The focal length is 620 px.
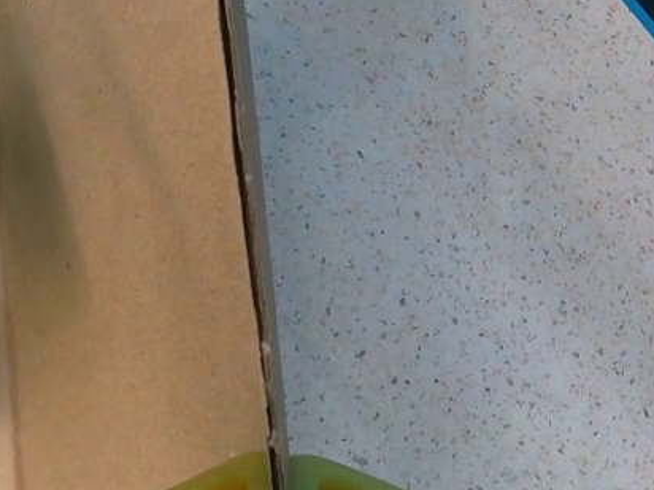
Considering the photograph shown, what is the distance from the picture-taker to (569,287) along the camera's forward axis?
323mm

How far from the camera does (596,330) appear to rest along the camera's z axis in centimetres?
32.5

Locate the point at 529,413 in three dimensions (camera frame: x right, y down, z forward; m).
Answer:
(0.097, 0.081, 0.306)

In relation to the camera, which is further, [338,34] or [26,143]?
[338,34]

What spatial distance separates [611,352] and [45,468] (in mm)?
271

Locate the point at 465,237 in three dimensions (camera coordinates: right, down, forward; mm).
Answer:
(67, -4, 308)

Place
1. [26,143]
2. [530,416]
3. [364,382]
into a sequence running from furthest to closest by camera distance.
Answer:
[530,416], [364,382], [26,143]

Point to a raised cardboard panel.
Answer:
(118, 186)

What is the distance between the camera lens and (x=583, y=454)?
31.3 centimetres

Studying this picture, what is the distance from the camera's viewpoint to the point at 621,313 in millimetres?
331

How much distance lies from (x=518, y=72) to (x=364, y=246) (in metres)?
0.128

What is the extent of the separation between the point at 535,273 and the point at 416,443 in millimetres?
104

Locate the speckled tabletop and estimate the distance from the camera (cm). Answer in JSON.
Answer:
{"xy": [481, 186], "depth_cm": 31.5}

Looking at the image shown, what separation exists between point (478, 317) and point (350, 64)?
136mm

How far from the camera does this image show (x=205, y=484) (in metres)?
0.078

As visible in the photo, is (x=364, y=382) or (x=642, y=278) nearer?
(x=364, y=382)

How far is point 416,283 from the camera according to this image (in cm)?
29.6

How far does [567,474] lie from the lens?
0.308 meters

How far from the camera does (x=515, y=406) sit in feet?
0.997
